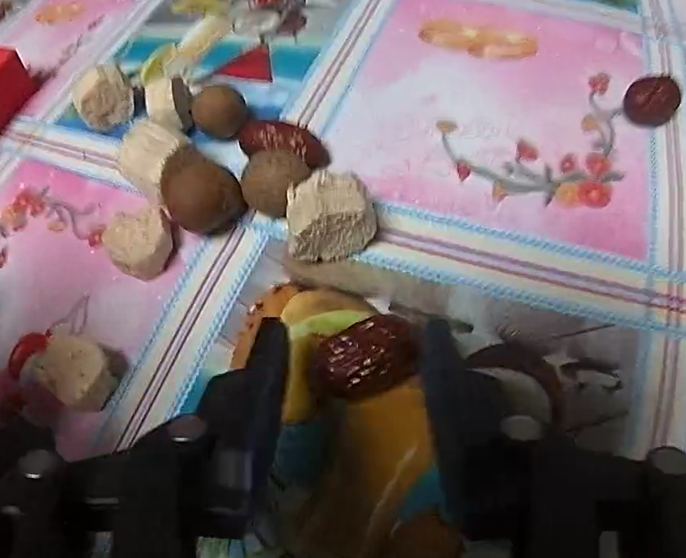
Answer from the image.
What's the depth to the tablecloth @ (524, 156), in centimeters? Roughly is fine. 17cm
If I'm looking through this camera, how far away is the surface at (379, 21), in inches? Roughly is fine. 8in
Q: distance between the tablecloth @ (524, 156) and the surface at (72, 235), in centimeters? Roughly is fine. 17cm
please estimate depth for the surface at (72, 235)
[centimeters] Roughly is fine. 18cm
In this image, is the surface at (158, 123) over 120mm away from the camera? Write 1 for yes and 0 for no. 1
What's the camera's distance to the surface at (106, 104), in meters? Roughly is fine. 0.19m
